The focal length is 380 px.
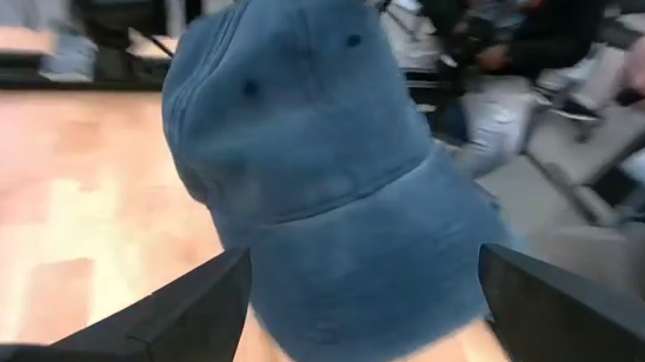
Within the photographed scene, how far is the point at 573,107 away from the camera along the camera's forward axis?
2895mm

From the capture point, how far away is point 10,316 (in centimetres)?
30.7

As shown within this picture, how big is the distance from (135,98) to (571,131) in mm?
3047

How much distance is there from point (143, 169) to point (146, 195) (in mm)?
43

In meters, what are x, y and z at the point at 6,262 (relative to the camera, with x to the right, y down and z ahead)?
(-0.284, 0.074, 0.339)

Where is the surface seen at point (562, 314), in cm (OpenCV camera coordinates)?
(4.7, 2.6, 7.2)

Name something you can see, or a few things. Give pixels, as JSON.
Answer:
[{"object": "blue hat", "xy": [323, 186]}]

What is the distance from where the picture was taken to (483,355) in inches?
14.52

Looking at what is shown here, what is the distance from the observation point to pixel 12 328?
0.30m

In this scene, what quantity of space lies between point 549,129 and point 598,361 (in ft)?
10.20

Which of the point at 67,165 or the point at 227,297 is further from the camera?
the point at 67,165

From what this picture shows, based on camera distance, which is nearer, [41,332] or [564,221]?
[41,332]

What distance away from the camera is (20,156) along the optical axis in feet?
1.41

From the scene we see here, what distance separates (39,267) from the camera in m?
0.34

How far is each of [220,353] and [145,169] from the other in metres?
0.42

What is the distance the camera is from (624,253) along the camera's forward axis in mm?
795

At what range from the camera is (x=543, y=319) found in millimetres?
78

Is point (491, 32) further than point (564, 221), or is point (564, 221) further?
point (564, 221)
